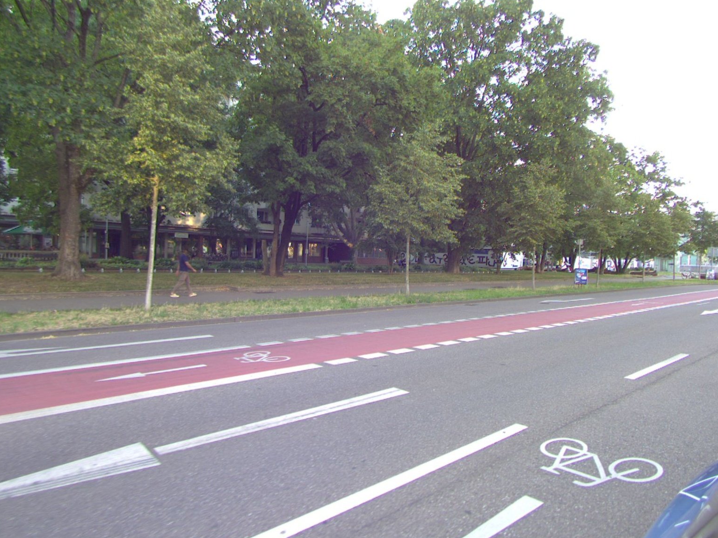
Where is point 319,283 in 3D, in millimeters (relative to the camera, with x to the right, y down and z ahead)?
(-1835, 626, 21433)

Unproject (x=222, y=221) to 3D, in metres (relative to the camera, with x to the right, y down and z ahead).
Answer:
(-12.42, -4.16, 41.39)

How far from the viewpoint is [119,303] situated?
1283 centimetres

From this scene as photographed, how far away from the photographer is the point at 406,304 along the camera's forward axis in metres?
16.1

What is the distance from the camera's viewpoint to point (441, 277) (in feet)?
92.4

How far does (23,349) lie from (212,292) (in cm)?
935

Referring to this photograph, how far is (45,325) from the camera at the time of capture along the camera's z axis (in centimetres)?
898

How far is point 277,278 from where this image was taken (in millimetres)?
21328

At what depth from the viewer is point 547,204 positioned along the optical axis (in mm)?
24968

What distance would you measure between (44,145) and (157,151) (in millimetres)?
14888

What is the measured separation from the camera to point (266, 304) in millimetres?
14249

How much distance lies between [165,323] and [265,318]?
8.76 ft

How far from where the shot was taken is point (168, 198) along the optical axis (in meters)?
10.8

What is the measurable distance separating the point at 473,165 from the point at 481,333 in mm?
17768

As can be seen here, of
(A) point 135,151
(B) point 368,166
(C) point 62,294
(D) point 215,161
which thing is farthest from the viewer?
(B) point 368,166

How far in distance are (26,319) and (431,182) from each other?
1316cm

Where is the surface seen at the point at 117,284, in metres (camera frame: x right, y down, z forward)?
(-8.56, 0.54, 15.84)

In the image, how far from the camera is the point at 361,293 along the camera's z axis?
60.9 ft

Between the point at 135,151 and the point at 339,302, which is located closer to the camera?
the point at 135,151

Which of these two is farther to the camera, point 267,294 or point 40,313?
point 267,294

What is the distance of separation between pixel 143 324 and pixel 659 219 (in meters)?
41.3

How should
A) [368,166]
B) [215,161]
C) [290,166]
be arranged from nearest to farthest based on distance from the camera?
[215,161] → [290,166] → [368,166]
